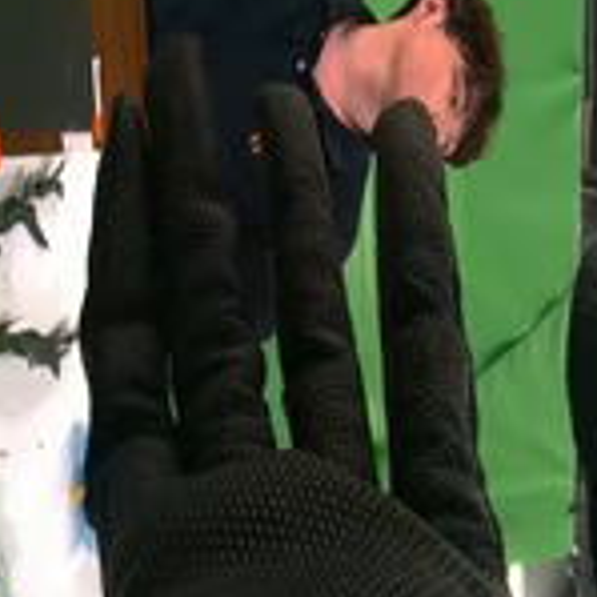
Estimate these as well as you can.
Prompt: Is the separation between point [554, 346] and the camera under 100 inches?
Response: yes

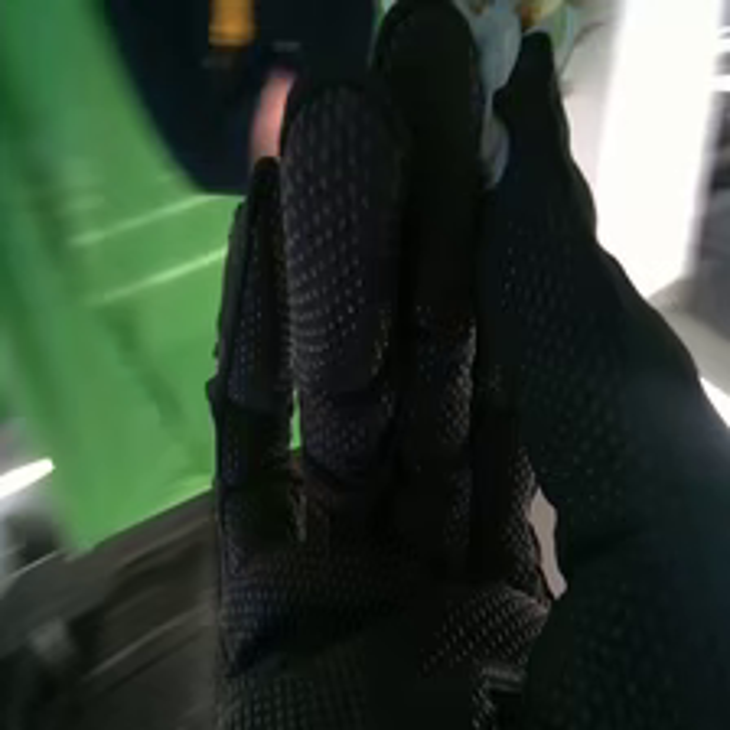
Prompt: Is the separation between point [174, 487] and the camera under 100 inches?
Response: yes

